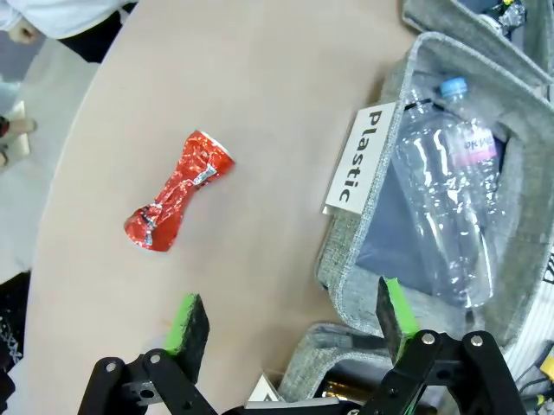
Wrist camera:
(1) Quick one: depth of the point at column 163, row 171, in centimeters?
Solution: 31.9 cm from the camera.
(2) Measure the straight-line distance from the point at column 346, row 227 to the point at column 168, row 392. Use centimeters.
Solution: I'd say 22.4 cm.
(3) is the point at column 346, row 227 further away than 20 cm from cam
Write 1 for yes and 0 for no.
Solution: 1
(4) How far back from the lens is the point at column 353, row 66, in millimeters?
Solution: Somewhere near 334 mm.
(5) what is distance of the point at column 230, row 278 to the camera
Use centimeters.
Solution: The depth is 32.5 cm.
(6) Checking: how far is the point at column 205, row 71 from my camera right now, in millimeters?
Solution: That's 322 mm.
